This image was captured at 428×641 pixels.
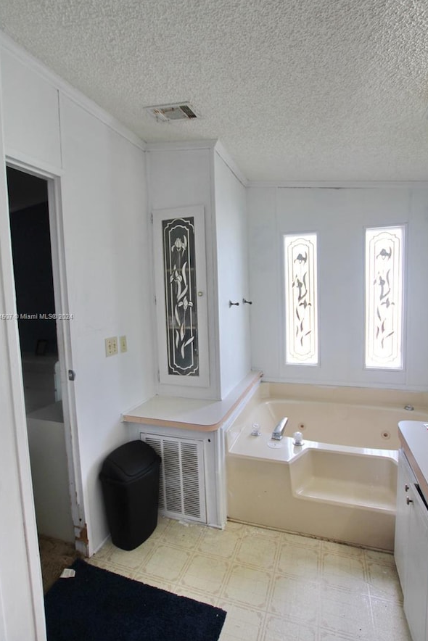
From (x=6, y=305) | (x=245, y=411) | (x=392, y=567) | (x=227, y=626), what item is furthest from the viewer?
(x=245, y=411)

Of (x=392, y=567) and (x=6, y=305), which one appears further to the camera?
(x=392, y=567)

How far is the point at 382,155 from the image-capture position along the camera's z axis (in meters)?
2.25

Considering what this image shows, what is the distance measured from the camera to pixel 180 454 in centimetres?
205

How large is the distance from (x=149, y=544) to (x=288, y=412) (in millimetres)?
1596

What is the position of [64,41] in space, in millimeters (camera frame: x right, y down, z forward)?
(-591, -1100, 1265)

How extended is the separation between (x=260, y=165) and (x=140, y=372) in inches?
72.5

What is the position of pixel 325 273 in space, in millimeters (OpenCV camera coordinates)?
(1014, -429, 2975)

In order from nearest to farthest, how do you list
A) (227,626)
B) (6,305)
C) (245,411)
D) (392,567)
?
1. (6,305)
2. (227,626)
3. (392,567)
4. (245,411)

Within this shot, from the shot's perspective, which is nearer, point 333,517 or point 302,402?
point 333,517

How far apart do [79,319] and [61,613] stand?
4.50 ft

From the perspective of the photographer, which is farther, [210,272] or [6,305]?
[210,272]

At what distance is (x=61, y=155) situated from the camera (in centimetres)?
160

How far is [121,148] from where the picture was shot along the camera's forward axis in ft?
6.59

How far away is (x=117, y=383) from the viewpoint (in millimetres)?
2011

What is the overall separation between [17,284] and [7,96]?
4.63 ft

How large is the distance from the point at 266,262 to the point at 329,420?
1557mm

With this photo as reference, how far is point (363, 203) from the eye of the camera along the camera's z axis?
9.34 ft

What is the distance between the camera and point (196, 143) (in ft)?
6.96

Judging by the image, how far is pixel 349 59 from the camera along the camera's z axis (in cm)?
132

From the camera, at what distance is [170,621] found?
4.81ft

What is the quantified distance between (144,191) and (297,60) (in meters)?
1.26

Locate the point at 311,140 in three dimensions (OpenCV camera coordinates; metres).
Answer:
(0.62, -1.15, 2.06)
